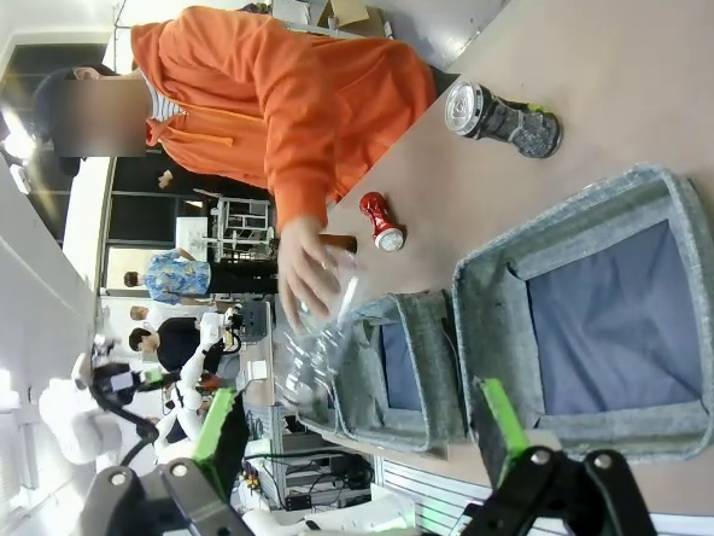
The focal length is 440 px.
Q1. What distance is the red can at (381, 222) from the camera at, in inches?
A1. 30.7

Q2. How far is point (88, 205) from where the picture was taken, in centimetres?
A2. 532.1

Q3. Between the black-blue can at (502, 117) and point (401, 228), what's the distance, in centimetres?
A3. 38.2

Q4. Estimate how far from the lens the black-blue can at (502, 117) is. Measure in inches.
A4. 16.2

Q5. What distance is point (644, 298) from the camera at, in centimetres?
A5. 33.9

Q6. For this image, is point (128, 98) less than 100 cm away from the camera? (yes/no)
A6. yes

